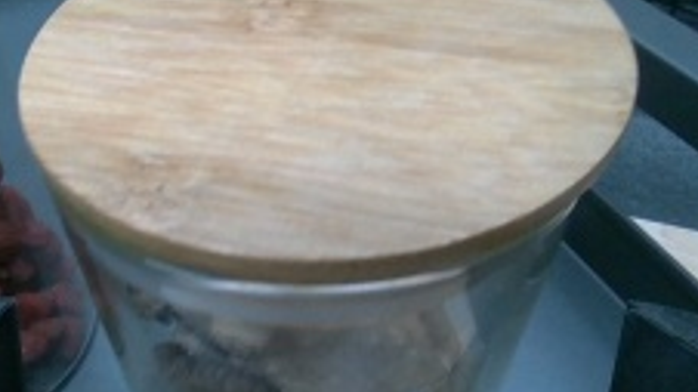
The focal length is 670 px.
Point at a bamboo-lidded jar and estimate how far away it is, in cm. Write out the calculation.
Location: (325, 91)
Edges: (107, 316), (631, 106)
Apparent size = sqrt((631 - 107)^2 + (316 - 106)^2) = 565 px
Physical size ≈ 6.0 cm
Depth = focal length * physical size / apparent size = 670 * 6.0 / 565 = 7.1 cm
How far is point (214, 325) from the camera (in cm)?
6.8
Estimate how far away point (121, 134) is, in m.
0.067
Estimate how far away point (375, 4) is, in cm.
8.0
